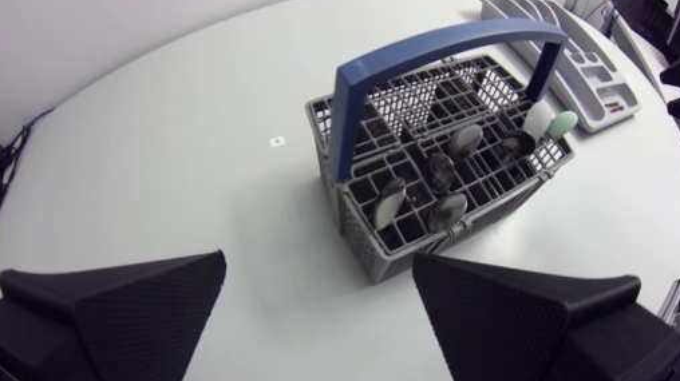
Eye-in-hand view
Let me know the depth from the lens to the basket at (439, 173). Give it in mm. Looks like 207 mm.
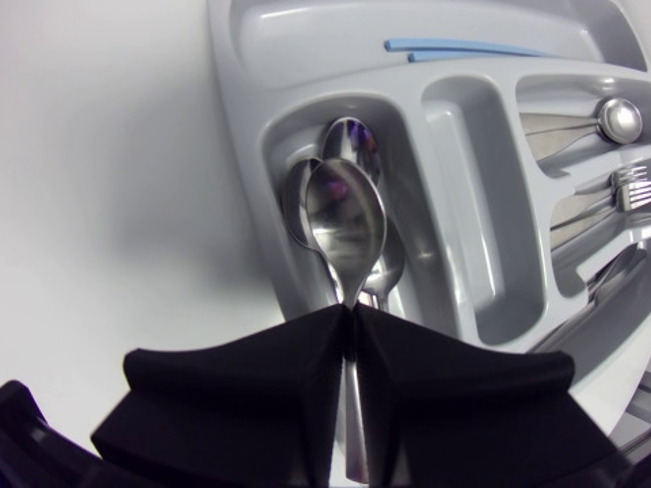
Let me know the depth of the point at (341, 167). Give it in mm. Looks like 105 mm.
